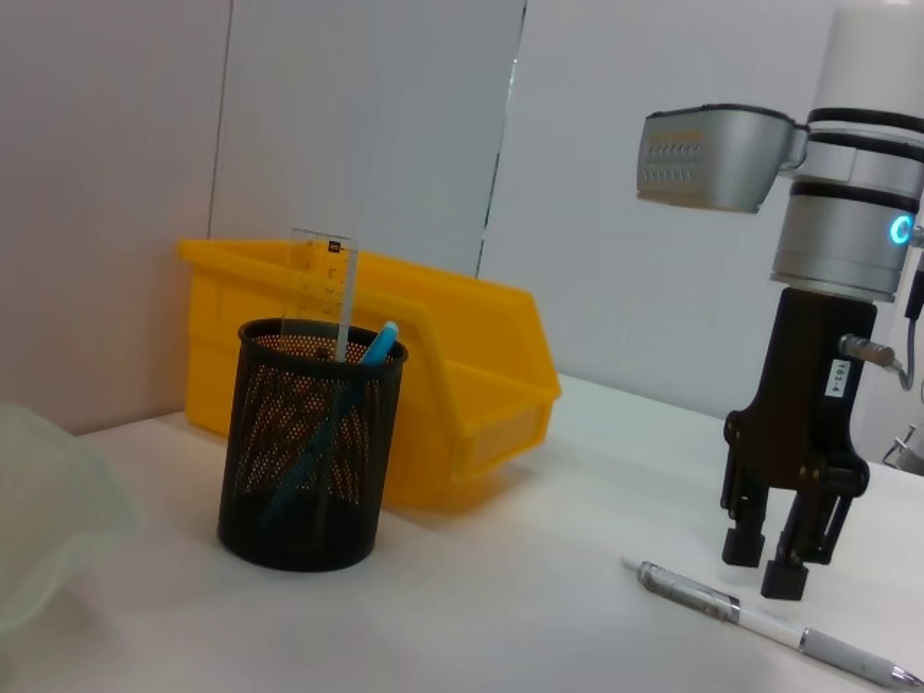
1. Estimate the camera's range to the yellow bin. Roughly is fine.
596 mm
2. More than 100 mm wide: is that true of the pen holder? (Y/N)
N
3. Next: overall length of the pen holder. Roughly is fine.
124 mm
